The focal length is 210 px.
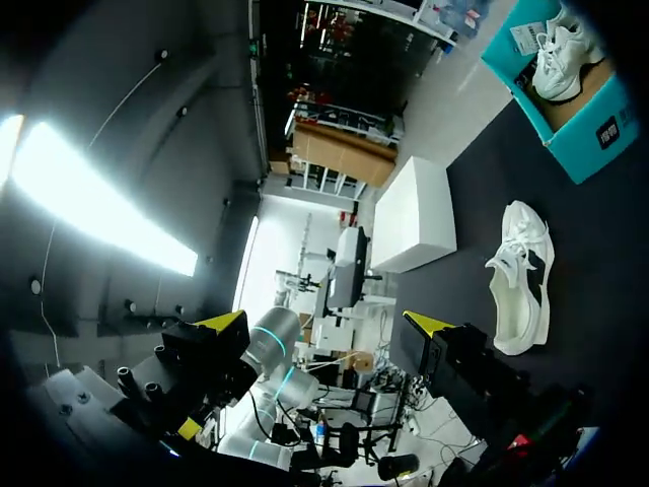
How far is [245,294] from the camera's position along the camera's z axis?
4466mm

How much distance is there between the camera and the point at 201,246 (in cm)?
377.5

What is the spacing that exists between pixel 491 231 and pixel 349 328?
3650 millimetres

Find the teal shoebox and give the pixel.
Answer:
(584, 142)

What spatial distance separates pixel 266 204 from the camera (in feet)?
16.87

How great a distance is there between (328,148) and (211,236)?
9.820ft

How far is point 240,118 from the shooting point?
11.329 ft

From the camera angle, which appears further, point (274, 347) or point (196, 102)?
point (196, 102)

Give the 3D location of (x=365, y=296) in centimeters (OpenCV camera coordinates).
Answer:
(33.0, 48.0, 173.7)

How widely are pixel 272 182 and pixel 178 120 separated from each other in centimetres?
322.3

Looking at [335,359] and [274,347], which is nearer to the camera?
[274,347]

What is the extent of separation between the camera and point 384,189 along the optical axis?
3.60 metres

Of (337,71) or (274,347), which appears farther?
(337,71)

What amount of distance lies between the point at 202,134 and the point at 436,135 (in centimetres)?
345.8

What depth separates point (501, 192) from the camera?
382 mm

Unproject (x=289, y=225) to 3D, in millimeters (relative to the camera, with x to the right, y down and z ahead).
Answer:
(-860, -323, 4994)

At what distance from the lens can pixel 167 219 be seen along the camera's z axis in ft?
8.42

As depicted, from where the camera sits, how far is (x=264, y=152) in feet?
14.82
